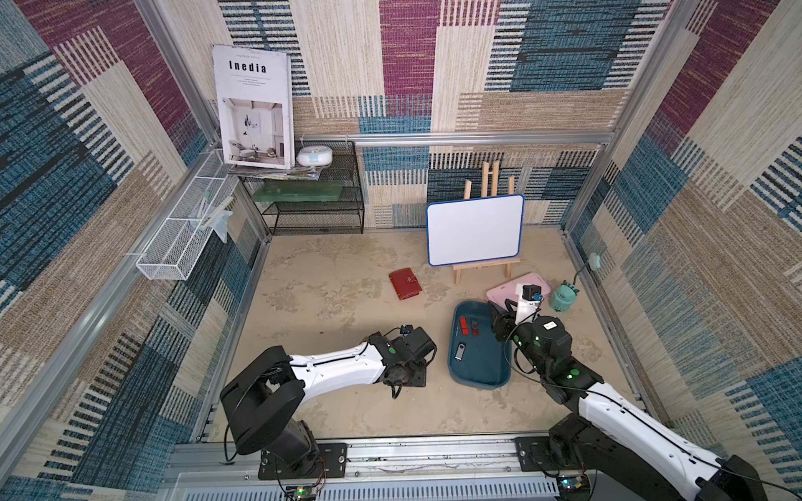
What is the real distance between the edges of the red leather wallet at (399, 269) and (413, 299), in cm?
11.6
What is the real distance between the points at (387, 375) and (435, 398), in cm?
29.8
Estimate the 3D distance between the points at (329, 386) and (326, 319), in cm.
51.0
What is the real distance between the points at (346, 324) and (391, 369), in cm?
41.3
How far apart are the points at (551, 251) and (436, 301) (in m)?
0.484
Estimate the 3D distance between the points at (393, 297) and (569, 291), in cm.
53.6
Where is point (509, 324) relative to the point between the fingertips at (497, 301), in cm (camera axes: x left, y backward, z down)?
0.2, 10.1, 3.7
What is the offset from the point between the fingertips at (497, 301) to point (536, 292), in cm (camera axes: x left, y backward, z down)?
-4.5, 13.1, -3.6
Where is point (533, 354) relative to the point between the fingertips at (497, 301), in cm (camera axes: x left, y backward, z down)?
-2.9, 15.2, 8.9
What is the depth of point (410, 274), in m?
1.086
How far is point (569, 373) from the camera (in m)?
0.601
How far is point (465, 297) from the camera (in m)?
1.039
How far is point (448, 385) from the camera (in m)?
0.858
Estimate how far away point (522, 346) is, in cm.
68.3
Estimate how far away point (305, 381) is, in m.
0.459
